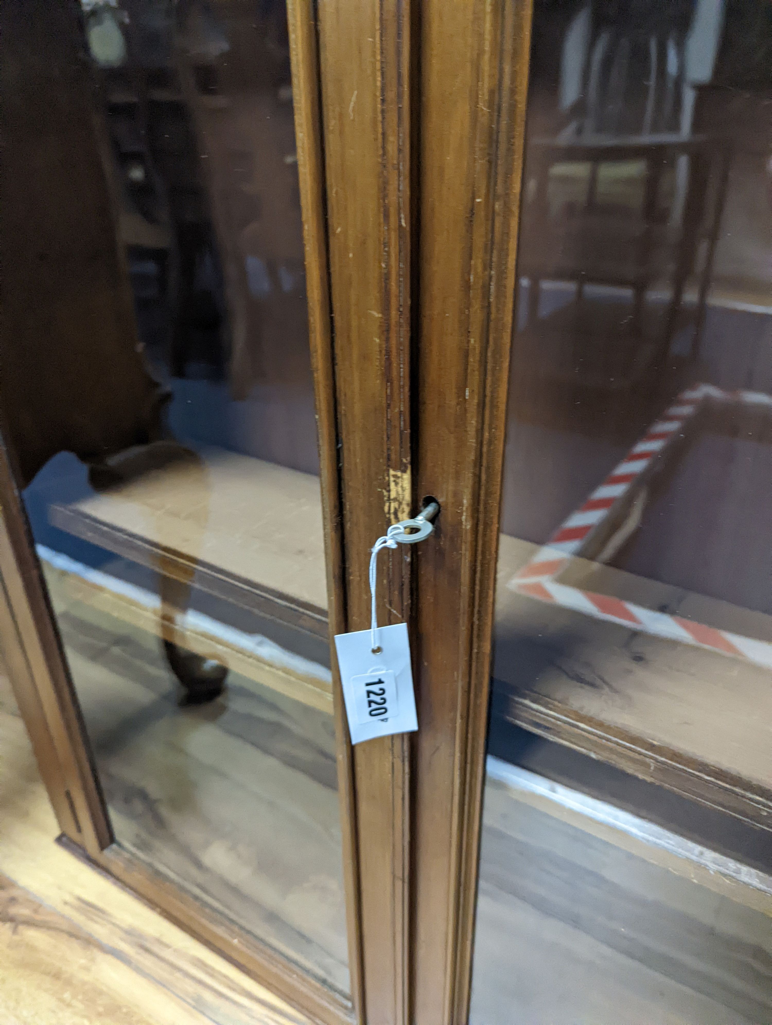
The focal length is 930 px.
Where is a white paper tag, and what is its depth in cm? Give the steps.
Position in the image: (377, 683)
Edge pixels: (369, 630), (382, 736)
Size in pixels = sqrt((382 - 369)^2 + (736 - 630)^2) = 107 px
True size ≈ 4.6 cm
Distance from the camera = focal length * true size / size in pixels = 930 * 4.6 / 107 = 40.0 cm
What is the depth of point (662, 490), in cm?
41.4
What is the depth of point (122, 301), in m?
0.487
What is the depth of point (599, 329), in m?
0.395
